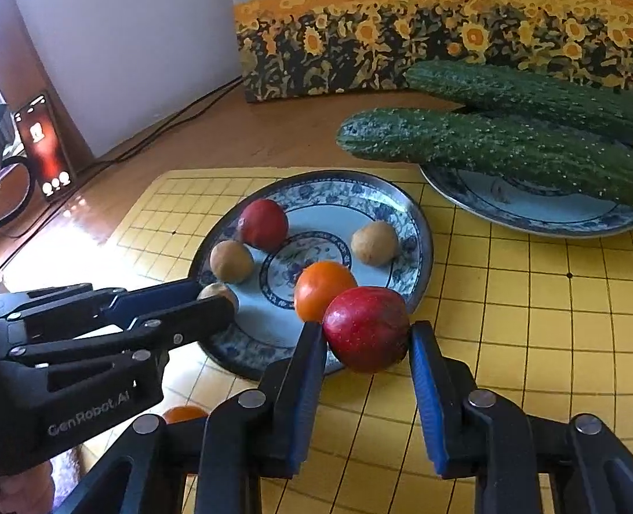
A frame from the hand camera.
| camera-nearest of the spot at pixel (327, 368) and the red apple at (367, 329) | the red apple at (367, 329) |
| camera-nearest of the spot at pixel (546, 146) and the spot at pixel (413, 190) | the spot at pixel (546, 146) |
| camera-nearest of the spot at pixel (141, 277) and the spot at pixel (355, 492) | the spot at pixel (355, 492) |
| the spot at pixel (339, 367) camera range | 153 millimeters |
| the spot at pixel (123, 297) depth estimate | 164 millimeters |
